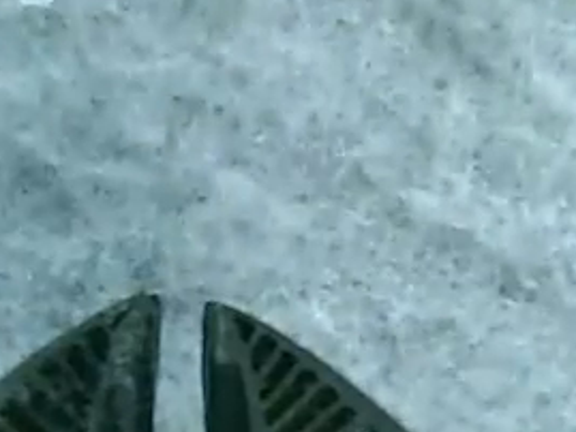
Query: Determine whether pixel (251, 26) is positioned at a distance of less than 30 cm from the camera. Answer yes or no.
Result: yes
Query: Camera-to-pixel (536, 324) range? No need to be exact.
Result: 14 cm
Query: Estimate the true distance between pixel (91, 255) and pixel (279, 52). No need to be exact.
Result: 4 cm
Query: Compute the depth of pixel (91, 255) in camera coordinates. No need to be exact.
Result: 13 cm
